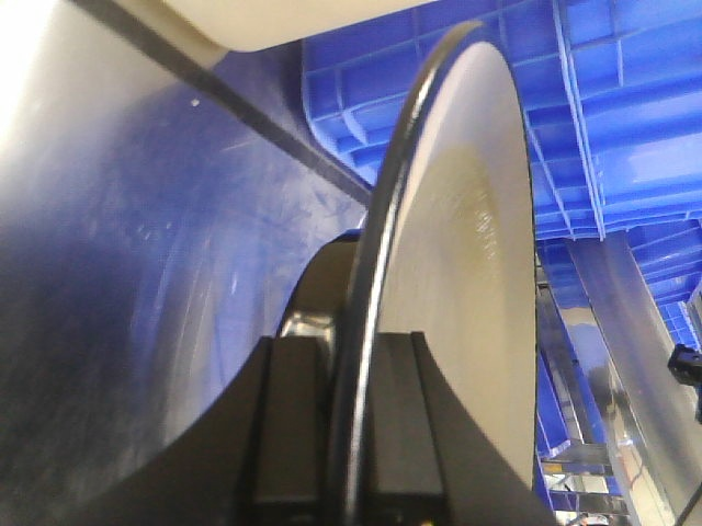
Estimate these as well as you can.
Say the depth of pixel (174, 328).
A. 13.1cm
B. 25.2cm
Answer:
B
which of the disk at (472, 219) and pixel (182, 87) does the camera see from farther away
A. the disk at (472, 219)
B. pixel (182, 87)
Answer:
B
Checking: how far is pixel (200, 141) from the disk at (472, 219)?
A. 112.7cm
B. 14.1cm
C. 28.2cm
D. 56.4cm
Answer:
B
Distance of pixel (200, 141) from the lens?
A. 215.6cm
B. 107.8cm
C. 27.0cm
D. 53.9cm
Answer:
C
